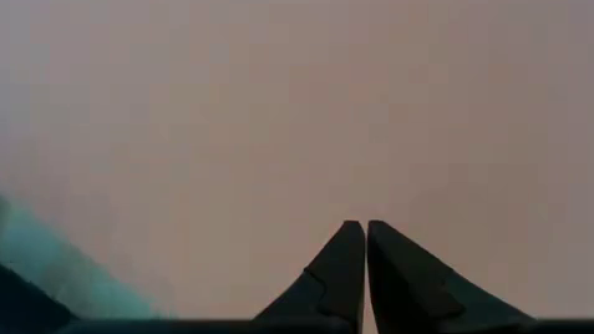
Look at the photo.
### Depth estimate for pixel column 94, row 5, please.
Roughly 20.0 centimeters.

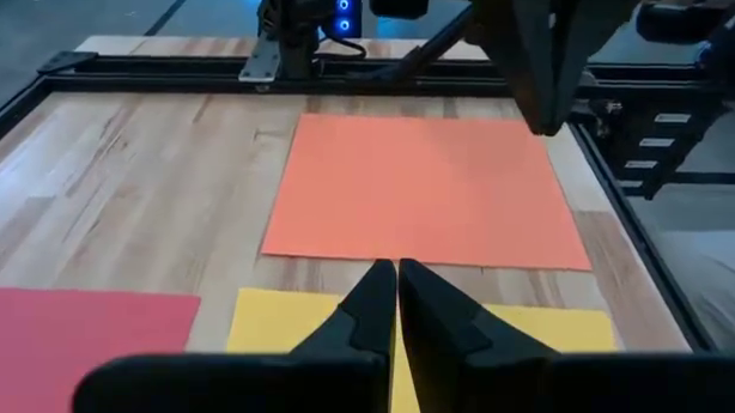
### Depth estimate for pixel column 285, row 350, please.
Roughly 30.1 centimeters.

